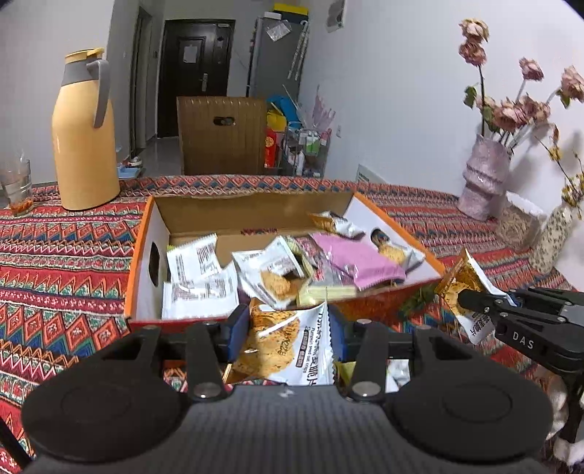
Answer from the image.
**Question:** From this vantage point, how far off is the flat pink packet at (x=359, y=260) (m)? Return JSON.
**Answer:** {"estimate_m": 0.274}

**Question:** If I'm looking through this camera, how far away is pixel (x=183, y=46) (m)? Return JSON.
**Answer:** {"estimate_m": 3.368}

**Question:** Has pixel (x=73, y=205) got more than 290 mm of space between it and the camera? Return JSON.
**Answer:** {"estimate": true}

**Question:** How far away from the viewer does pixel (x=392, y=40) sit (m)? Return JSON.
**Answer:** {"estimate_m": 1.118}

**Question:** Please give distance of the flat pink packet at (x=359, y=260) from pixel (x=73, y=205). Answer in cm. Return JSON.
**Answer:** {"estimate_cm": 51.7}

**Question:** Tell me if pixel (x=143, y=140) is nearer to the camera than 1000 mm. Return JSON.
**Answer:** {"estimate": false}

